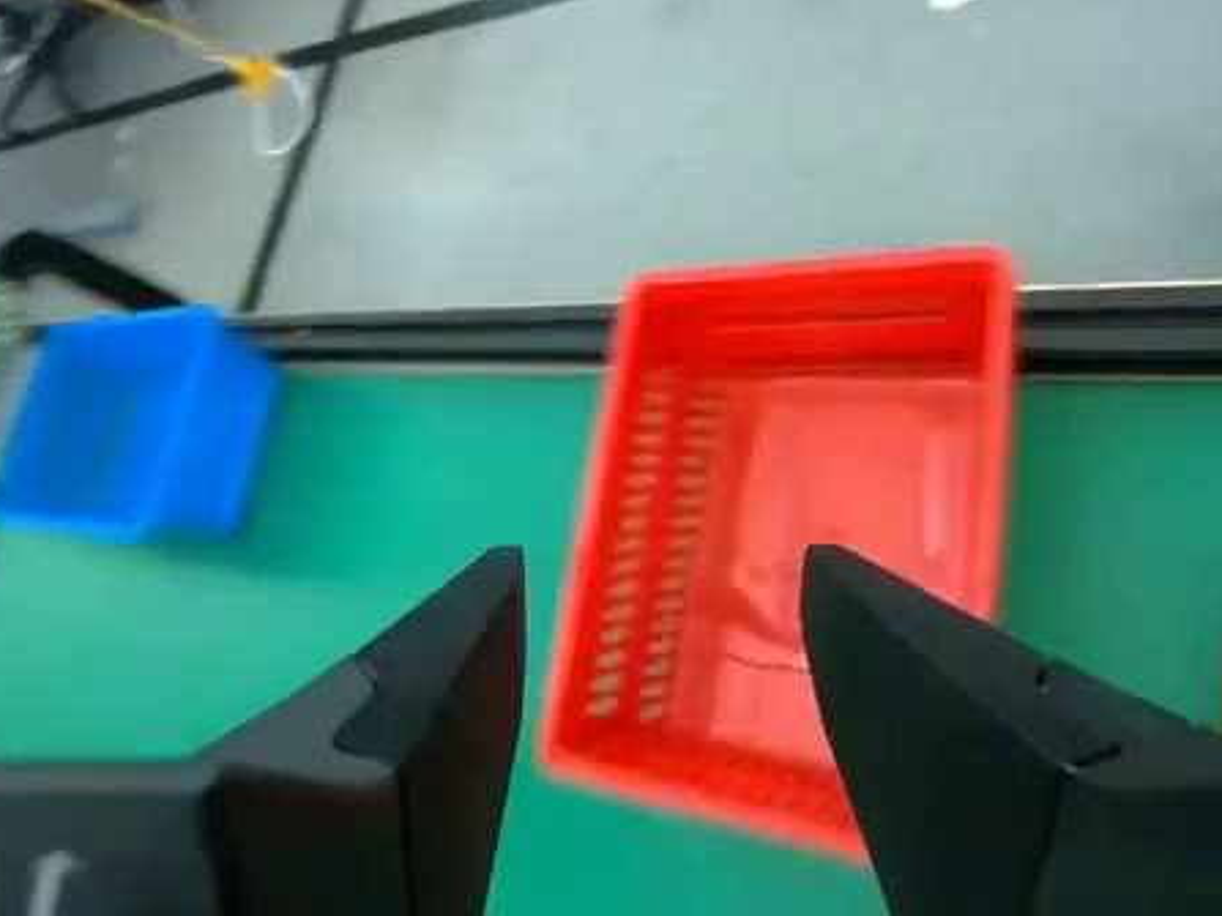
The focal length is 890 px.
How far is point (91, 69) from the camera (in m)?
2.92
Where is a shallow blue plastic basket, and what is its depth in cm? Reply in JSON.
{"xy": [127, 466], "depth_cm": 50.5}
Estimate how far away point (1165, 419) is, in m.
0.25
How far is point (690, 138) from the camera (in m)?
1.47
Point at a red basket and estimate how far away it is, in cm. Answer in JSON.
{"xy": [807, 386], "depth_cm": 29.8}
